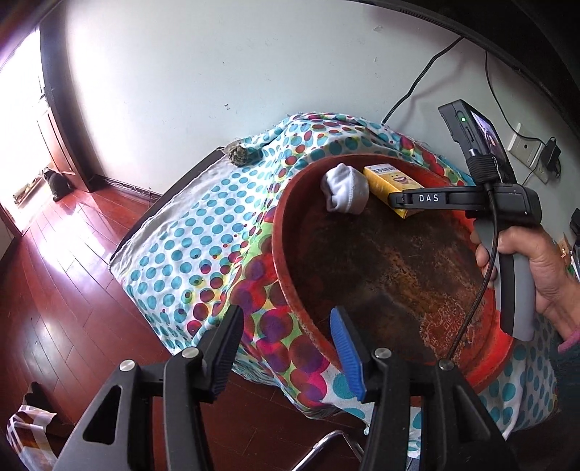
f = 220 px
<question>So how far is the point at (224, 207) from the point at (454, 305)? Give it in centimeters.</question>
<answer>46.0 cm</answer>
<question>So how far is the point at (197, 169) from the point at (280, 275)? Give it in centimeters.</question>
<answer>52.5 cm</answer>
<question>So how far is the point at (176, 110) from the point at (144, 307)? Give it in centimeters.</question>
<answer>64.2 cm</answer>
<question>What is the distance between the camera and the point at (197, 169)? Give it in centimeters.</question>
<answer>56.1 cm</answer>
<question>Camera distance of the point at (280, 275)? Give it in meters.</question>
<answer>0.167 m</answer>
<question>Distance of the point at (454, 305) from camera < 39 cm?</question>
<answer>Yes</answer>
